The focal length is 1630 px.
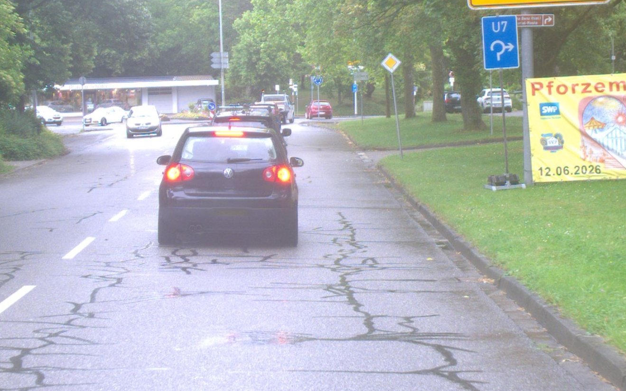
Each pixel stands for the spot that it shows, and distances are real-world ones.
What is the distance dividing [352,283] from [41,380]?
642cm

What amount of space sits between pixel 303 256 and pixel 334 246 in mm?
1708

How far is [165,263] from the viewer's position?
17902mm

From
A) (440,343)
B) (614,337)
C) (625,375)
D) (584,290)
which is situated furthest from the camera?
(584,290)

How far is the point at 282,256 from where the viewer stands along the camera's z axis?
1887cm

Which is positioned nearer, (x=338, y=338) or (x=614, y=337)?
(x=614, y=337)

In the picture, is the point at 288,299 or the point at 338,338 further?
the point at 288,299

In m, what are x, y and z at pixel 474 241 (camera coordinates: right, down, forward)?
(1.97, 0.55, 19.98)

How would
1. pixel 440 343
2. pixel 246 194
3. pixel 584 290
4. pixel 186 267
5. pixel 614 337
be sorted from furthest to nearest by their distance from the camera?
pixel 246 194 → pixel 186 267 → pixel 584 290 → pixel 440 343 → pixel 614 337

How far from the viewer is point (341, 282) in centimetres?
1586

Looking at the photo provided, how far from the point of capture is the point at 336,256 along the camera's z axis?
739 inches

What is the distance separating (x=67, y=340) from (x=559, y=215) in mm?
10920

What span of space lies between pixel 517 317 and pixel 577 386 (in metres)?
3.42

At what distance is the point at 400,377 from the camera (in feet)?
33.5

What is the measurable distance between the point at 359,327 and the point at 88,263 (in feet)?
19.0

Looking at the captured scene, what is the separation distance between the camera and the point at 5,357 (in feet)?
35.2

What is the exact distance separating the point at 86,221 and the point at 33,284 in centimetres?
883

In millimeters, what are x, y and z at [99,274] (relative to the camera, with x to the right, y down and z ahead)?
(-2203, 808, 16772)

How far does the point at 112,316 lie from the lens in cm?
1296

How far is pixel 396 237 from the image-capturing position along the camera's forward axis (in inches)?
863

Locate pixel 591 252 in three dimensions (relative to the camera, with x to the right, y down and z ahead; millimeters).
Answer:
(2734, 559, 16046)

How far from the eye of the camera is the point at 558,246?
17120 mm

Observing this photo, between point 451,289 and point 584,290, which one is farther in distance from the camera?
point 451,289
